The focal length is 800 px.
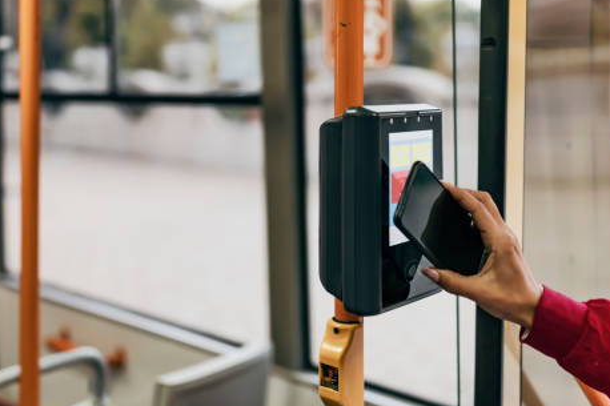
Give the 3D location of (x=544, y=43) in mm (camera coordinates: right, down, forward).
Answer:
(367, -246, 1239)

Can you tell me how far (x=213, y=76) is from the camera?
293 cm

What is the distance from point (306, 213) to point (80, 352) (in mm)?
876

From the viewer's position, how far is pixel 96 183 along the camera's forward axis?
16820mm

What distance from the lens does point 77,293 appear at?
12.0 ft

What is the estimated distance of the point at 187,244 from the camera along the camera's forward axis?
13.8m

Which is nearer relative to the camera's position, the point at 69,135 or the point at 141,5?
the point at 69,135

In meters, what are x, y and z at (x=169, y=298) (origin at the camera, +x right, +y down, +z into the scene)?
(-1.83, 1.30, 10.70)

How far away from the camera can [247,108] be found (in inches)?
105

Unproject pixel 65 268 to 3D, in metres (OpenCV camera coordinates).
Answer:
(-2.91, 0.80, 9.58)

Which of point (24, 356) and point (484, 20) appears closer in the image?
point (484, 20)

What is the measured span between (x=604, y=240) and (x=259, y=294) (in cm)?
1300

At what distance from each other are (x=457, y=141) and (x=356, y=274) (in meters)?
0.30

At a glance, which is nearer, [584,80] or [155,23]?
[584,80]

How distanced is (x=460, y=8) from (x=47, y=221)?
1195 centimetres

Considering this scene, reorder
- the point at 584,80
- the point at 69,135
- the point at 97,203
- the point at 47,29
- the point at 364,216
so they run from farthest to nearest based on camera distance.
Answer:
the point at 97,203
the point at 69,135
the point at 47,29
the point at 584,80
the point at 364,216

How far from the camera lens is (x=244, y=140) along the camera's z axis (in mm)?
9972

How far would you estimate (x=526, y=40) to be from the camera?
118 centimetres

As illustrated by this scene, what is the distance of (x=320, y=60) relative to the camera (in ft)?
8.82

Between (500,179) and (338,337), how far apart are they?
13.1 inches

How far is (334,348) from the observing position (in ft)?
3.35

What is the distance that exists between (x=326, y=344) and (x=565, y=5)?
676mm

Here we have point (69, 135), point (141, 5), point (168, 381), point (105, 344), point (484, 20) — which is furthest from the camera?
point (141, 5)
